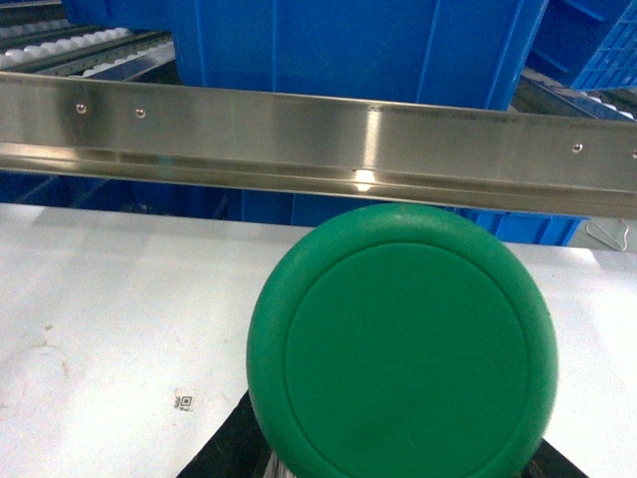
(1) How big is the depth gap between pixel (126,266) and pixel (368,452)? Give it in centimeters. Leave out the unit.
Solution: 36.6
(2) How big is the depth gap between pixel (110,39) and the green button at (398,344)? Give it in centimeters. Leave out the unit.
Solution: 67.2
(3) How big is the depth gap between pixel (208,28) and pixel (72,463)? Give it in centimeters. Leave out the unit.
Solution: 4.9
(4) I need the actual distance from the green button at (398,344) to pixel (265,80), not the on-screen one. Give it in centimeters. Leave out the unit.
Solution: 34.9
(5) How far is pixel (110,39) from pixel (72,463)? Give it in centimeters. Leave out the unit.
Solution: 73.5
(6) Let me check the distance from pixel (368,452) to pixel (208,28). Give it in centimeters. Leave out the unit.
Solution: 36.9
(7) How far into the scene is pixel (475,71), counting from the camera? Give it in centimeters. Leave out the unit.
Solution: 35.1
